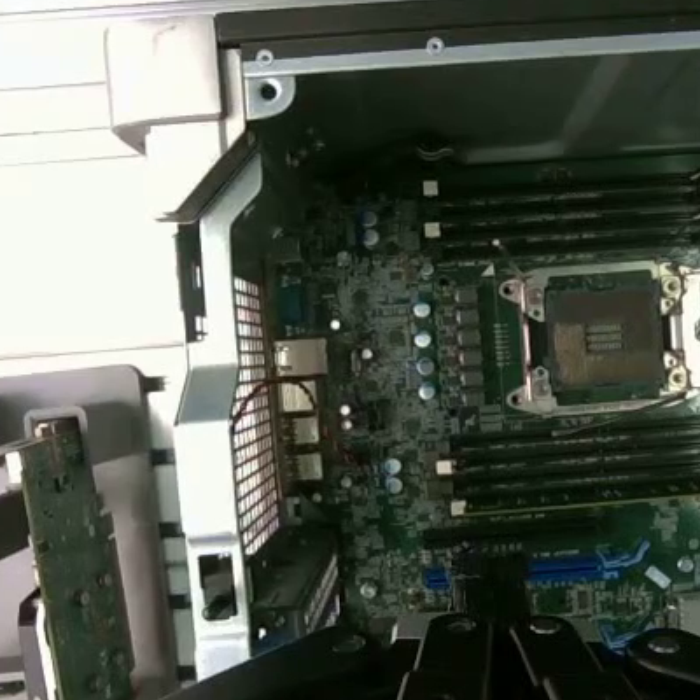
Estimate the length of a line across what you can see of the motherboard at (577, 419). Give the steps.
True span ≈ 24.1 cm
Edge pixels: (568, 163), (585, 628)
Span in the image = √((585 − 568)² + (628 − 163)²) = 465 px
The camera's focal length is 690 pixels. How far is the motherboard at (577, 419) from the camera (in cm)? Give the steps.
Depth = focal length × true span ÷ span in the image = 690 × 24.1 ÷ 465 = 35.8 cm
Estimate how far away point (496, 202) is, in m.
0.350
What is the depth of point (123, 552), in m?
0.370
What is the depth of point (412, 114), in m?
0.267
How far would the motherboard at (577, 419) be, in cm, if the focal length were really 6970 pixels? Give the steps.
Depth = focal length × true span ÷ span in the image = 6970 × 24.1 ÷ 465 = 361.2 cm
